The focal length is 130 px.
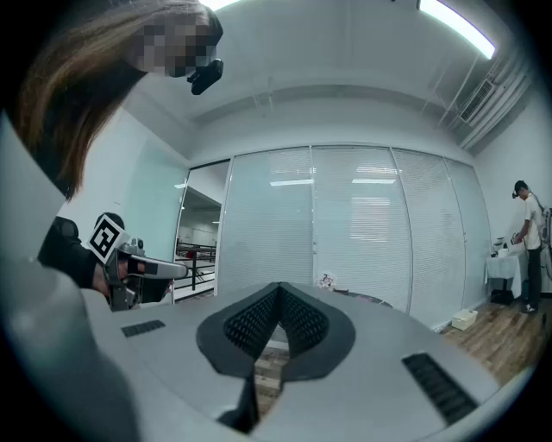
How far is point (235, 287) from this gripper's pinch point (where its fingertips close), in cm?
147.1

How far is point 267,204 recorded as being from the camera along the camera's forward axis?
1444mm

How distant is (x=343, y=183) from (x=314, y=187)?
0.333m

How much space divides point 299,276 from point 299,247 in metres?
0.292

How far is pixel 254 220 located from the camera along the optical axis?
1.437m

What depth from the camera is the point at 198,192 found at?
2.213 m

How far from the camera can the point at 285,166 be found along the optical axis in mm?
1506

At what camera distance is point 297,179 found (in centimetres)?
143.7

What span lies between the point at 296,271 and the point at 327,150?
1.449m

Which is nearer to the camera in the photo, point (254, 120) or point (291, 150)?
point (291, 150)

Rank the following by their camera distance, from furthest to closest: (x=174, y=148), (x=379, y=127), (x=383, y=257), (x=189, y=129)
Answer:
(x=189, y=129)
(x=174, y=148)
(x=379, y=127)
(x=383, y=257)

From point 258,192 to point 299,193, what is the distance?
48.0cm

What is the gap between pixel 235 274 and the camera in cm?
135.0

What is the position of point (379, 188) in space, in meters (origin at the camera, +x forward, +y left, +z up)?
(1.201, -1.130, 0.344)

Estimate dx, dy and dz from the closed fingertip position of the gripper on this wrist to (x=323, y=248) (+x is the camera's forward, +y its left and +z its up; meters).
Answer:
(1.125, -0.457, -0.228)

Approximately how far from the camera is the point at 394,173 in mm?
1182

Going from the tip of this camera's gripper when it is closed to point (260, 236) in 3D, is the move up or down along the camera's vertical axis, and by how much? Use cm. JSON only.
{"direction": "down", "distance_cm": 13.2}

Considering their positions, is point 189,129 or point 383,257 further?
point 189,129

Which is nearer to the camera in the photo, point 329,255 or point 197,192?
point 329,255

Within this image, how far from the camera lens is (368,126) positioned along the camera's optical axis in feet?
4.435

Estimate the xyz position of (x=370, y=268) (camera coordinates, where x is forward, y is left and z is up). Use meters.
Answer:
(1.071, -0.908, -0.480)

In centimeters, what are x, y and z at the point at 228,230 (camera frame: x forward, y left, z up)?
(147.7, 56.9, -13.2)

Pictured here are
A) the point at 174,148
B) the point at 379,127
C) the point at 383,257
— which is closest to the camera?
the point at 383,257

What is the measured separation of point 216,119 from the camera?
6.864ft

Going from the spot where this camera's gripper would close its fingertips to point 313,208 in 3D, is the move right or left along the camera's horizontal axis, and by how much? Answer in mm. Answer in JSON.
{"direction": "right", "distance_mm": 380}

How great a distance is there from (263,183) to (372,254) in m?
1.406

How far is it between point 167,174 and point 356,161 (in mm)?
2617
